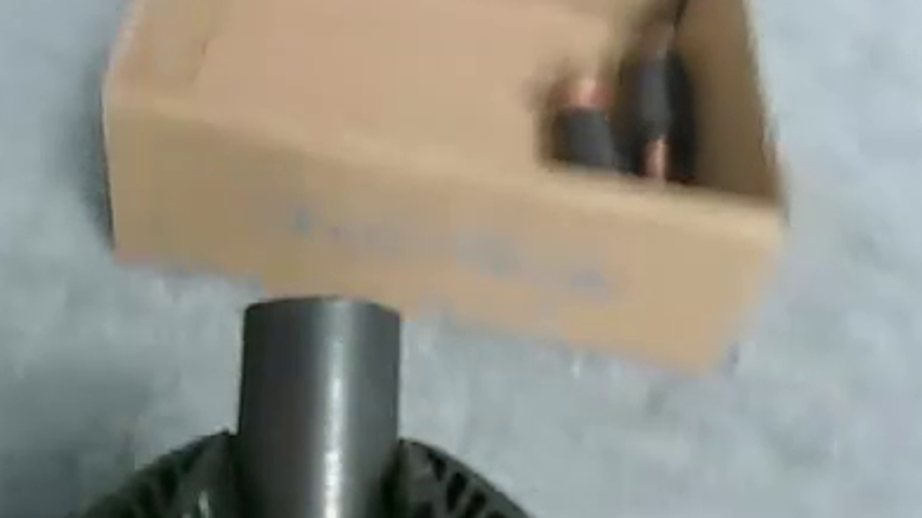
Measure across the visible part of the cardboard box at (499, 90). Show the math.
Physical size ≈ 15.7 cm
Opposite edges: (128, 23), (770, 140)
Apparent size = √((770 - 128)² + (140 - 23)²) = 653 px
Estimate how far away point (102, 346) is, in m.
0.25
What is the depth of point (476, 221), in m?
0.24
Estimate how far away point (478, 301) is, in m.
0.26
